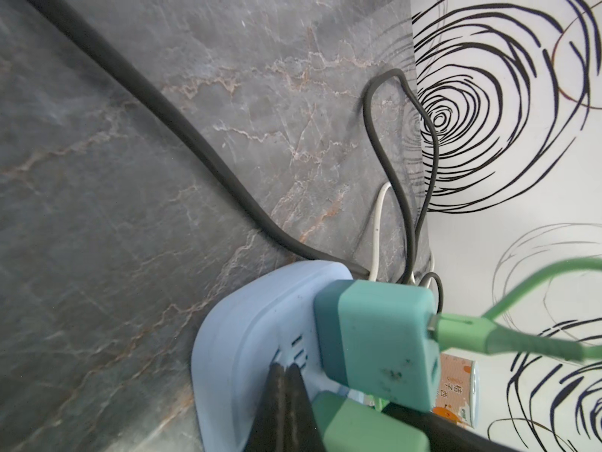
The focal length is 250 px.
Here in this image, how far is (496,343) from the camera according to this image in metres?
0.090

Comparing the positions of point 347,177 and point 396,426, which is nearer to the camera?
point 396,426

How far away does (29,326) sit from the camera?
6.5 centimetres

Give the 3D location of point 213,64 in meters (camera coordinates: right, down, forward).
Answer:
(-0.041, -0.070, 0.115)

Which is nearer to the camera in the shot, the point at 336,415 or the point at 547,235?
the point at 336,415

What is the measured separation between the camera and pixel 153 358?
90 mm

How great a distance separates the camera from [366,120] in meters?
0.228

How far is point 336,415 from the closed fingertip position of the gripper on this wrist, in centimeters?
3.4

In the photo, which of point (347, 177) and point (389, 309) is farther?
point (347, 177)

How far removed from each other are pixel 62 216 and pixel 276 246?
3.71 inches

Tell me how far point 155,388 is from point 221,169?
3.38 inches

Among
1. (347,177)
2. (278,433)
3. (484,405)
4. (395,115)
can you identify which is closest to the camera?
(278,433)

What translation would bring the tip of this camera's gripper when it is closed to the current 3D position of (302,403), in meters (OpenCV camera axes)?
(0.007, -0.004, -0.023)

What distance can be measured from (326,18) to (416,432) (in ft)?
0.799

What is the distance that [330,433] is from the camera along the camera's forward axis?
0.330 feet

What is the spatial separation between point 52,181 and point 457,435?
0.160m

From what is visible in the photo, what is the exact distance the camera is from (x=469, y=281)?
1.514 ft

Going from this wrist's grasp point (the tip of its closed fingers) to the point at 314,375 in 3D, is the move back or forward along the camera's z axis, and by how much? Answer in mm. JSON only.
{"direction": "forward", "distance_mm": 21}

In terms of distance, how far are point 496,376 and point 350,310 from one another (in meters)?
0.525

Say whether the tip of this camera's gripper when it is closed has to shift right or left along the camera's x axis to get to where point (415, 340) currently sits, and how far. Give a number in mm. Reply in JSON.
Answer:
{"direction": "right", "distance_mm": 48}

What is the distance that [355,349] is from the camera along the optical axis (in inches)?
4.29

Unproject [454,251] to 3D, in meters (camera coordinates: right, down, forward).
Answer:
(0.270, 0.042, 0.467)

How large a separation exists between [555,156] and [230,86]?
46.2 centimetres

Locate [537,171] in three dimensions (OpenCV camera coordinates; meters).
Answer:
(0.339, -0.073, 0.388)

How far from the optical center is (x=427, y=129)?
1.474 ft

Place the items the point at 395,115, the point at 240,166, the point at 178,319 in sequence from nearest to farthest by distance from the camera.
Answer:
the point at 178,319, the point at 240,166, the point at 395,115

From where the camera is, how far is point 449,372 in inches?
13.19
